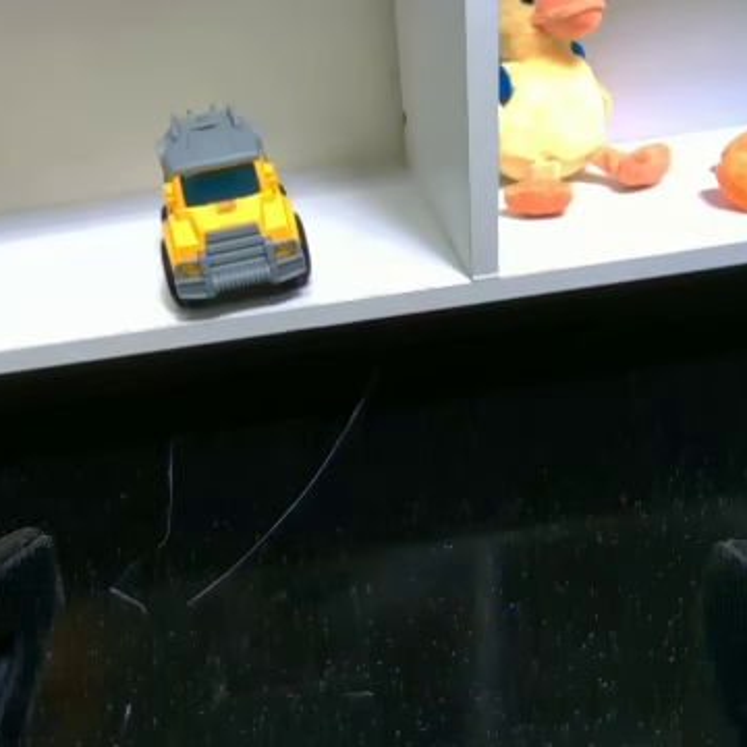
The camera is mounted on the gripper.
If the yellow duck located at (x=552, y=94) were pushed directly away from the centre of the photo, which way would it move in the image, left or right?
right

If a scanner swept across the photo starting from its right edge, which would it reach first, the yellow truck or the yellow duck?
the yellow duck

To centre the yellow truck in the frame, would a right or left pan of the camera help?
left

